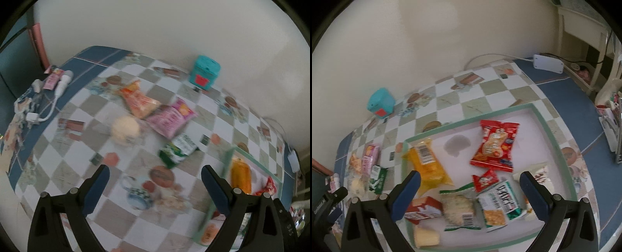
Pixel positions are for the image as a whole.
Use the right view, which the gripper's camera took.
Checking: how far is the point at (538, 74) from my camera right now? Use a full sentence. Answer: From where the picture was taken, the point at (538, 74) is about 0.305m away.
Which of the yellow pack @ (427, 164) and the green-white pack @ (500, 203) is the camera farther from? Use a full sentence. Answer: Between the yellow pack @ (427, 164) and the green-white pack @ (500, 203), the greater distance from the camera belongs to the yellow pack.
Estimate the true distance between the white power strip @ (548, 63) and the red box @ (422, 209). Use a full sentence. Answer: The direct distance between the white power strip @ (548, 63) and the red box @ (422, 209) works out to 0.524m.
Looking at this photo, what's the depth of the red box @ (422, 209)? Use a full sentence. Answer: The red box @ (422, 209) is at a depth of 0.147m.
